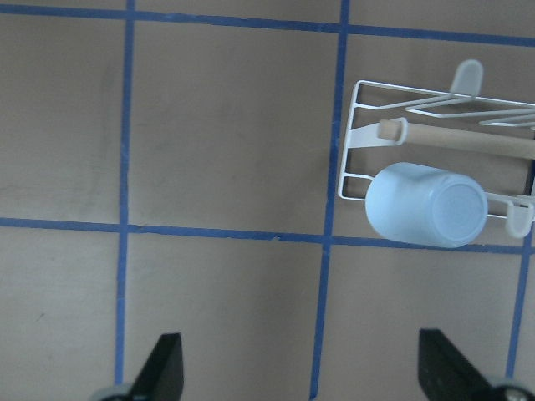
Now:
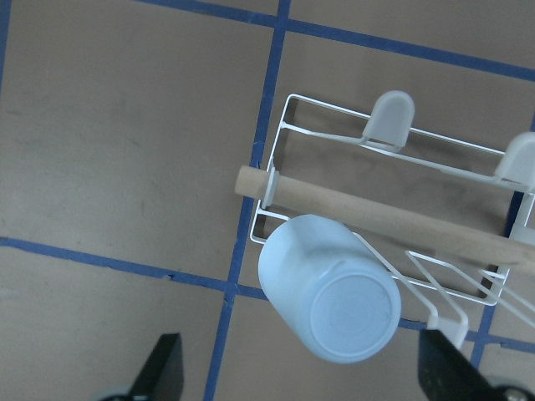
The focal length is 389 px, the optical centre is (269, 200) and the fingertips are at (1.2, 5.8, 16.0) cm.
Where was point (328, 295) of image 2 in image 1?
[441, 201]
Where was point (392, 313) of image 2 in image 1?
[483, 208]
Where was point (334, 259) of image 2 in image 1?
[441, 177]
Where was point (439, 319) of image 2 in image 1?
[514, 207]
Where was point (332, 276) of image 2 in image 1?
[442, 187]
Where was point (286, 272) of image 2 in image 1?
[401, 198]
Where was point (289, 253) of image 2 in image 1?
[399, 185]
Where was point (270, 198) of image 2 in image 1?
[405, 137]
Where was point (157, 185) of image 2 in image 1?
[260, 166]
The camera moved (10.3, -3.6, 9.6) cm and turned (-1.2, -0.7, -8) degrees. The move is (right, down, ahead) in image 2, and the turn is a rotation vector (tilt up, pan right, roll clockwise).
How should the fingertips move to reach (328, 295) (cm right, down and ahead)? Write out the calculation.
Same point in image 1: (441, 201)
Lens distortion: small
Without the rotation = (441, 201) rotated by (1.2, 0.7, 8) degrees = (445, 217)
Parallax in x = 445 - 328 = 117 px
Pixels from centre = 445 - 269 = 176 px
Depth = (focal length * move right - pixels from centre * move ahead) / parallax = (389 * 10.3 - 176 * 9.6) / 117 = (4006.7 - 1689.6) / 117 = 2317.1 / 117 = 19.8 cm
Right of the camera = (x - centre x) * depth / focal length = (328 - 269) * 19.8 / 389 = 3.0 cm
Down from the camera = (y - centre y) * depth / focal length = (295 - 200) * 19.8 / 389 = 4.8 cm
From the fingertips = (right, down, depth) - fingertips = (3.0, 4.8, 19.8) - (1.2, 5.8, 16.0) = (1.8, -1.0, 3.8) cm
Would closing now pinch that exact spot? no
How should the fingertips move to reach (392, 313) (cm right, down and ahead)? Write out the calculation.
Same point in image 1: (483, 208)
Lens distortion: small
Without the rotation = (483, 208) rotated by (1.2, 0.7, 8) degrees = (486, 230)
Parallax in x = 486 - 392 = 94 px
Pixels from centre = 486 - 269 = 217 px
Depth = (focal length * move right - pixels from centre * move ahead) / parallax = (389 * 10.3 - 217 * 9.6) / 94 = (4006.7 - 2083.2) / 94 = 1923.5 / 94 = 20.5 cm
Right of the camera = (x - centre x) * depth / focal length = (392 - 269) * 20.5 / 389 = 6.5 cm
Down from the camera = (y - centre y) * depth / focal length = (313 - 200) * 20.5 / 389 = 6.0 cm
From the fingertips = (right, down, depth) - fingertips = (6.5, 6.0, 20.5) - (1.2, 5.8, 16.0) = (5.3, 0.2, 4.5) cm
Would closing now pinch that exact spot? no
